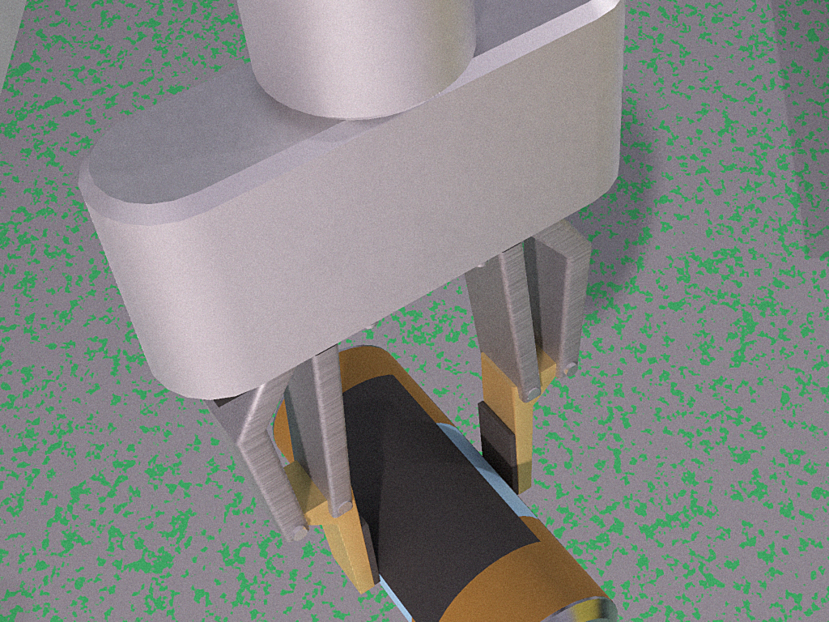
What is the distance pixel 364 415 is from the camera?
414mm

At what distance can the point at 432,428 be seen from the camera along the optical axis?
41.2 cm

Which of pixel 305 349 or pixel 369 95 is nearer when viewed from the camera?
pixel 369 95

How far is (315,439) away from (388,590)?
82 mm

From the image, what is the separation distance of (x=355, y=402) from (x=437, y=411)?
0.095 feet

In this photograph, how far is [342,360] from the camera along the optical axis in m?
0.431

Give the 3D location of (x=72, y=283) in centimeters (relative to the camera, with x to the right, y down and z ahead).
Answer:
(-16.7, -1.3, 60.4)

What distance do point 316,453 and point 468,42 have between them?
5.19 inches

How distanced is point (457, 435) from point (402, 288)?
126 millimetres

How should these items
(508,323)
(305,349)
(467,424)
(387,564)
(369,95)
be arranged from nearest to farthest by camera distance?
1. (369,95)
2. (305,349)
3. (508,323)
4. (387,564)
5. (467,424)

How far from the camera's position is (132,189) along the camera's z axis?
25.3cm

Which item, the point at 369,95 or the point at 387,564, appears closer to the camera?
the point at 369,95

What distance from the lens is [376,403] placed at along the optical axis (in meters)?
0.416

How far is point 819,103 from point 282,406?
371mm

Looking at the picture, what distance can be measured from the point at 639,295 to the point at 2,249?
12.34 inches

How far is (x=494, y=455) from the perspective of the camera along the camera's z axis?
1.356 feet

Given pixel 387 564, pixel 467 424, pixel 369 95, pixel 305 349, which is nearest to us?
pixel 369 95

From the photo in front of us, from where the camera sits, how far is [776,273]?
60.9cm

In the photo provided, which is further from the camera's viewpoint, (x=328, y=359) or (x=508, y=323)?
(x=508, y=323)

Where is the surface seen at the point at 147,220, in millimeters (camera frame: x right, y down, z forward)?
(-54, -18, 250)

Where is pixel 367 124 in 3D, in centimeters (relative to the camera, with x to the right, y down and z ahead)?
(-1.0, -4.0, 26.3)

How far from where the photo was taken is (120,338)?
0.591m

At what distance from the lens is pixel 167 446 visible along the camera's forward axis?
0.567 metres
